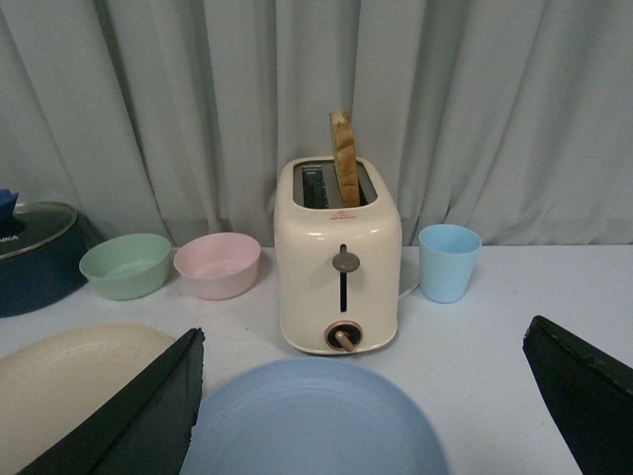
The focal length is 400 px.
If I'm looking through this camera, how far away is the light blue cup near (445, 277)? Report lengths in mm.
482 mm
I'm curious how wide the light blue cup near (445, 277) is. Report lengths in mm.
65 mm
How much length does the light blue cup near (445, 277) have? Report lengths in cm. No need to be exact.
10 cm
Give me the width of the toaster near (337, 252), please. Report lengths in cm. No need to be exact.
12 cm
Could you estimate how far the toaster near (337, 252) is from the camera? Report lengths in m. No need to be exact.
0.36 m
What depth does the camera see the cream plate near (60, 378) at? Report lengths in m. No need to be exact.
0.41 m
